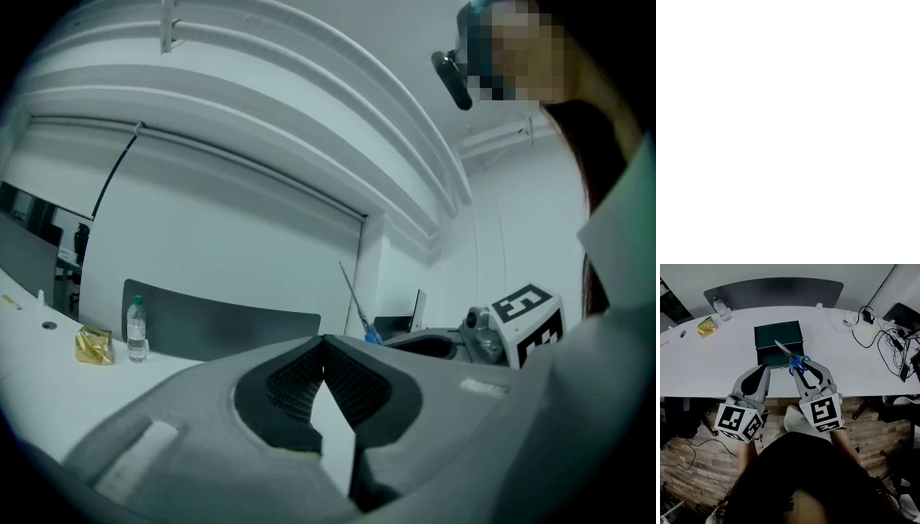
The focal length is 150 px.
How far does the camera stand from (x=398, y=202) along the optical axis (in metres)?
1.332

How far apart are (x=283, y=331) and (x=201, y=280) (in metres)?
0.502

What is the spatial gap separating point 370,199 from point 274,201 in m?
0.675

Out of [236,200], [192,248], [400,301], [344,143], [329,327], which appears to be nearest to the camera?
[192,248]

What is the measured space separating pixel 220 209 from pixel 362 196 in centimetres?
90.7

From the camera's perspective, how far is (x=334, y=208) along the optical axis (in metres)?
1.149

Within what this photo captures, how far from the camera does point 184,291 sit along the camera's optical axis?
2.019 feet

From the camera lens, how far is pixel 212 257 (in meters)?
0.703

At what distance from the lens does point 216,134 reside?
0.608m

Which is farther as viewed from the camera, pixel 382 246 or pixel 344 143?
pixel 382 246

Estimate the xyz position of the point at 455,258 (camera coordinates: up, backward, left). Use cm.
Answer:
(2.4, -147.7, -148.3)

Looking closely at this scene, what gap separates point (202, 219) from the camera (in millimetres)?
676

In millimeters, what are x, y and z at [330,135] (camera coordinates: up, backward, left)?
(783, -811, -25)

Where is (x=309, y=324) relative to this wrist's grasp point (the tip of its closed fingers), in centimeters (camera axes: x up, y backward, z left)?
(-24.3, -57.7, 8.9)

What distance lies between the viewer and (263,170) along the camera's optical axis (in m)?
0.844

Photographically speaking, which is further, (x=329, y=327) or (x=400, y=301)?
(x=400, y=301)

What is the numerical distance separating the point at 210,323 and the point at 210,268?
13.44 inches

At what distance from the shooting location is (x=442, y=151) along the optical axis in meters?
0.713

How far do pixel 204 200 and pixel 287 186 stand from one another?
0.500 meters

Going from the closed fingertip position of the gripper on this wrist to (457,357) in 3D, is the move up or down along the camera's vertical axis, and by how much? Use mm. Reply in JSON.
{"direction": "down", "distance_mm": 38}

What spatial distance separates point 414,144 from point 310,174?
4.813ft

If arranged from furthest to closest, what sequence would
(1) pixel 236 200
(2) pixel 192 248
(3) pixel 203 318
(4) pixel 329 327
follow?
(4) pixel 329 327
(1) pixel 236 200
(2) pixel 192 248
(3) pixel 203 318

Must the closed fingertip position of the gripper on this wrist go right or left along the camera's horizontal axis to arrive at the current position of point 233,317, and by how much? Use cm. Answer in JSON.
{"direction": "left", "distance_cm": 35.8}

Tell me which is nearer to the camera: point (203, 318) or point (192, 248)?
point (203, 318)

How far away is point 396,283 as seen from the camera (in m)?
1.267

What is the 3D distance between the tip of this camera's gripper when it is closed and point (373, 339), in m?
0.066

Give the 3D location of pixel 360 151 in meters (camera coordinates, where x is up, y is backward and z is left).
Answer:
(0.731, -0.902, -0.226)
